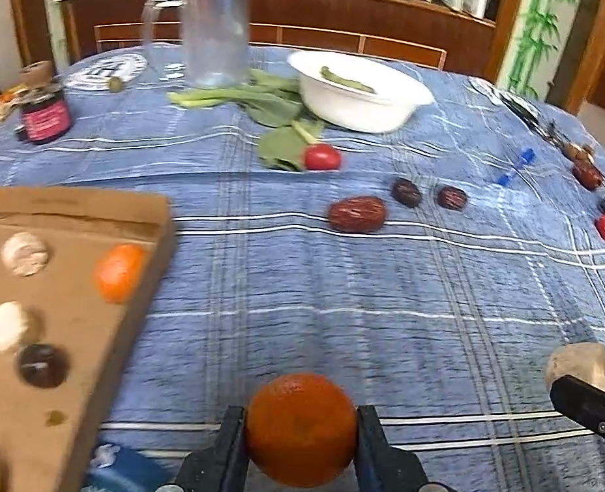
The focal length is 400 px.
<question>Taking the spot at pixel [332, 453] as the closer one, how much farther is the spot at pixel [353, 264]? Measure in mm. Leave out the unit.</question>
<answer>172</answer>
<question>Determine whether the spot at pixel [418, 362] is positioned at a distance of less than 500 mm from the camera.</question>
<answer>Yep.</answer>
<question>How long would a straight line from the spot at pixel [510, 32] to the spot at pixel [418, 362] be? Measure in mm. Leave out the unit.</question>
<answer>956</answer>
<question>Is the spot at pixel [510, 32] less than 2000 mm away from where the picture was taken?</question>
<answer>Yep.</answer>
<question>Need depth of the spot at pixel [534, 134] from the camera. Measure in mm. Leave out the unit.</question>
<answer>494</answer>
